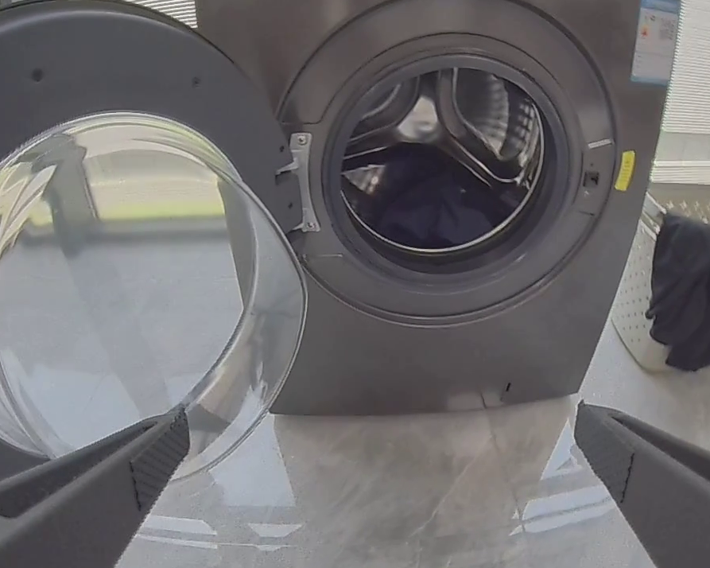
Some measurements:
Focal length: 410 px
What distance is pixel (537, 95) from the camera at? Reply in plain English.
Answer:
Looks like 420 mm.
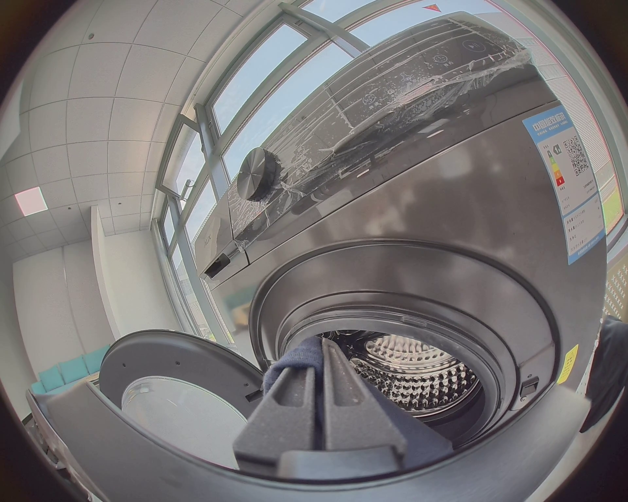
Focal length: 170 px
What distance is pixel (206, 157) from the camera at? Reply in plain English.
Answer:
Looks like 1399 mm.
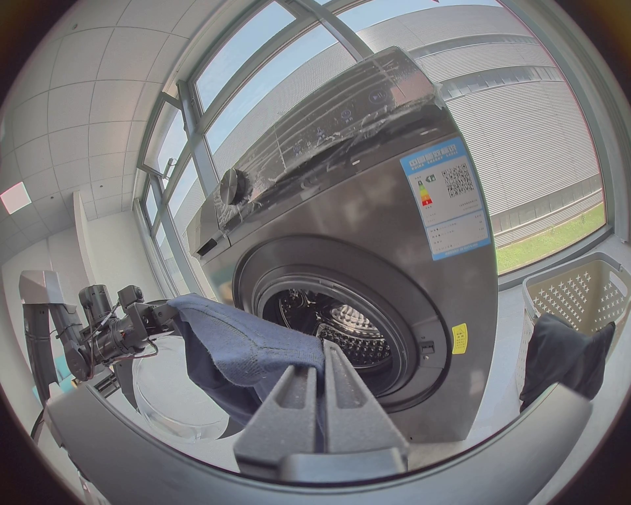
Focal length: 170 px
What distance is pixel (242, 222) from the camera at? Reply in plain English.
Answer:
Looks like 273 mm.
